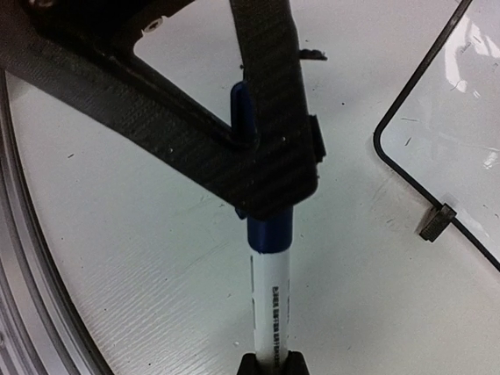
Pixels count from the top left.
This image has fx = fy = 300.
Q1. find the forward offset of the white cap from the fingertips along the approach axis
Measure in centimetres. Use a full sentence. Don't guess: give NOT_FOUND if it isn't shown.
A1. NOT_FOUND

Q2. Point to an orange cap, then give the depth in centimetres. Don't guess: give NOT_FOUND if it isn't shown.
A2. NOT_FOUND

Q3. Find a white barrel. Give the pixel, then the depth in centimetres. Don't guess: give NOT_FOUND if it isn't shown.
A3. (271, 299), 8.4 centimetres

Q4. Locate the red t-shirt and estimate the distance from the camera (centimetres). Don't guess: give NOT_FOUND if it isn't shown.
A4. NOT_FOUND

